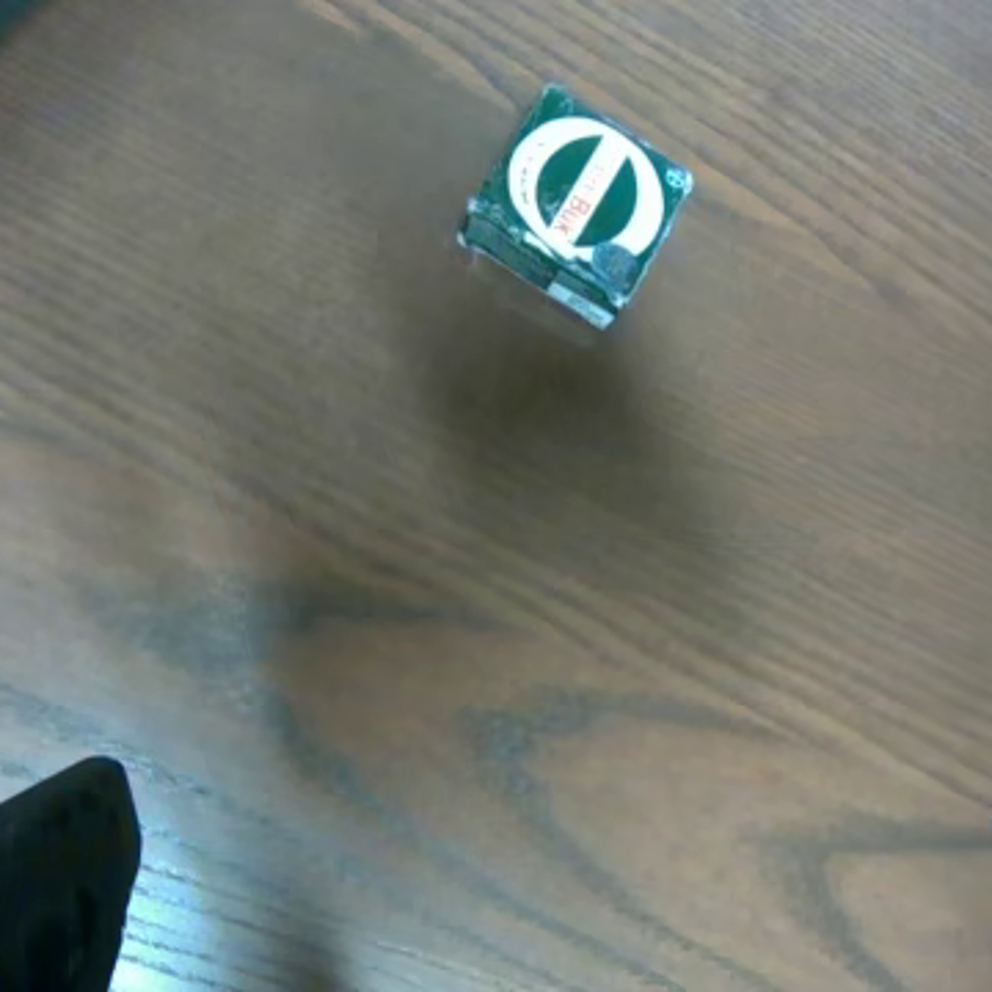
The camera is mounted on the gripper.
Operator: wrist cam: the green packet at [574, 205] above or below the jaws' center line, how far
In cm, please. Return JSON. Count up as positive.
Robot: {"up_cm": 2.8}
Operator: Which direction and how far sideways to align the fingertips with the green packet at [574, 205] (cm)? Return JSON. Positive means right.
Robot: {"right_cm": 0.5}
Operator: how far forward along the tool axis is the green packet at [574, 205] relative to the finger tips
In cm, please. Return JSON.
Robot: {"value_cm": 24.7}
